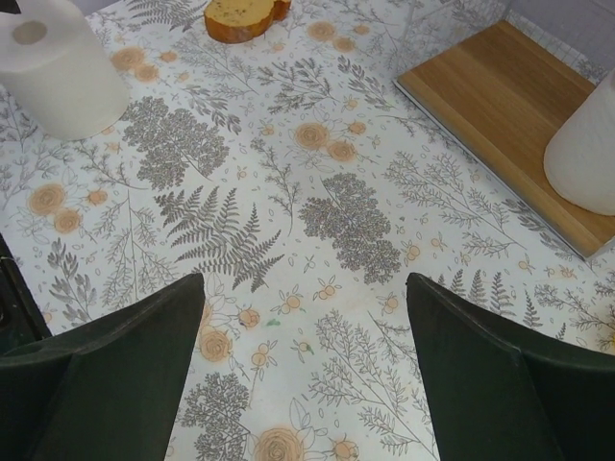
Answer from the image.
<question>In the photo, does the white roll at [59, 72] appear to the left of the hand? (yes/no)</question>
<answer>yes</answer>
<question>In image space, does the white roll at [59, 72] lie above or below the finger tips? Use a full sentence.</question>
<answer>The white roll at [59, 72] appears above the finger tips in the photo.</answer>
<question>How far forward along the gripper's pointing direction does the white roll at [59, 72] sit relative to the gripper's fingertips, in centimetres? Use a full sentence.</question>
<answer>The fingertips would draw level with the white roll at [59, 72] after a forward move of 28 cm.</answer>
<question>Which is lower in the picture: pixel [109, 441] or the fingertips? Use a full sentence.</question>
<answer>Pixel [109, 441] is lower in the picture.</answer>
